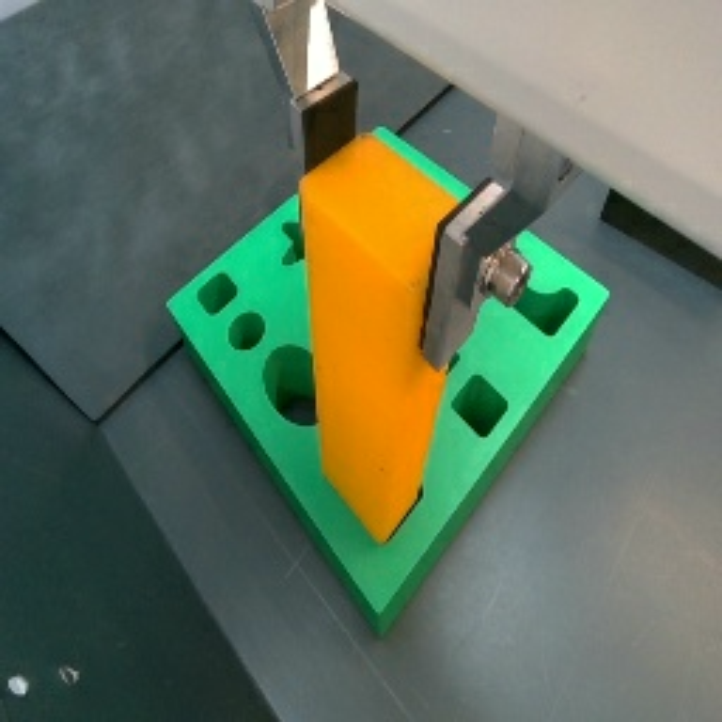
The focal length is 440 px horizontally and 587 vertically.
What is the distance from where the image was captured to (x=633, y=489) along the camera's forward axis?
296 mm

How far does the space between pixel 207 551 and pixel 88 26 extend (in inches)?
12.22

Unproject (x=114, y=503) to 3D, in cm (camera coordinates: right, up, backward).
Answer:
(-15.4, -6.8, -28.4)

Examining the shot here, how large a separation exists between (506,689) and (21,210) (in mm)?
403

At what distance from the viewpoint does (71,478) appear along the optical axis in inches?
10.42

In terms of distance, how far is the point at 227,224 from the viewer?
0.39m

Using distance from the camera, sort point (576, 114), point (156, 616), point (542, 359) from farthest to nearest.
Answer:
point (542, 359), point (156, 616), point (576, 114)

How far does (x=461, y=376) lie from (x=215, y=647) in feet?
0.64

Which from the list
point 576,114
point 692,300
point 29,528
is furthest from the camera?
point 692,300

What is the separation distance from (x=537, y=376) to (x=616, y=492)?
86mm

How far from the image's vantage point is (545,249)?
0.33 metres

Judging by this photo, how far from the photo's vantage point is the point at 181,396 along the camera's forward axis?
355 millimetres

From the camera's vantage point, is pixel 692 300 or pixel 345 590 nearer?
pixel 345 590

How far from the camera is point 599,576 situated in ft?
0.90

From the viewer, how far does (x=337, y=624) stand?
27.2 cm

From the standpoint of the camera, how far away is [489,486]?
303 mm

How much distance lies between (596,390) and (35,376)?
0.41 metres

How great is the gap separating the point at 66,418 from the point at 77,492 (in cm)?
7.4

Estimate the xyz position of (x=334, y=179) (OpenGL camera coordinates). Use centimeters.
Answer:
(-0.6, 4.4, -13.9)

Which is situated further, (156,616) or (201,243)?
(201,243)

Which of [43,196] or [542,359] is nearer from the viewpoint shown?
[542,359]

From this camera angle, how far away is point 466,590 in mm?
275

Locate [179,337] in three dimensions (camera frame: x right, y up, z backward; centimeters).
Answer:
(-14.7, 1.7, -37.5)
